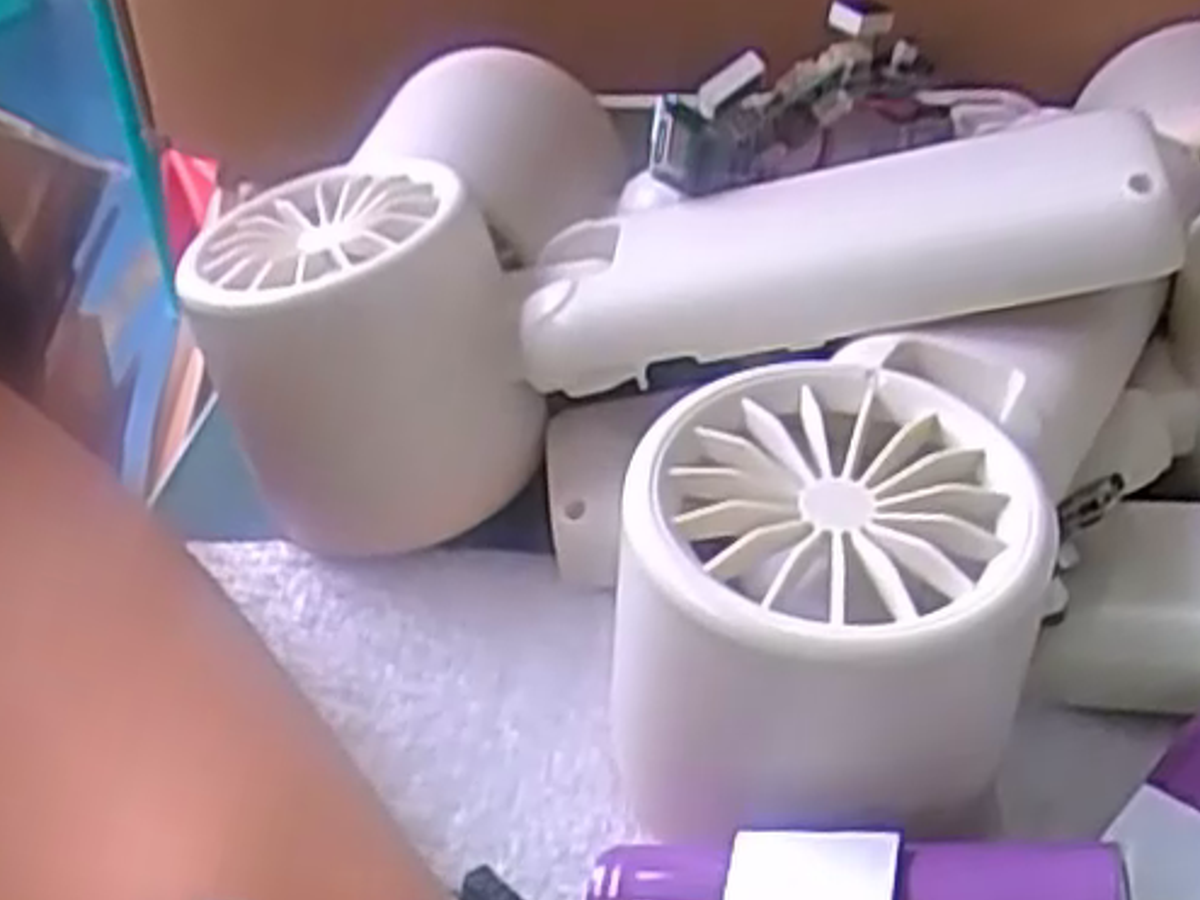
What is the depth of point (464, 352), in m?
0.238
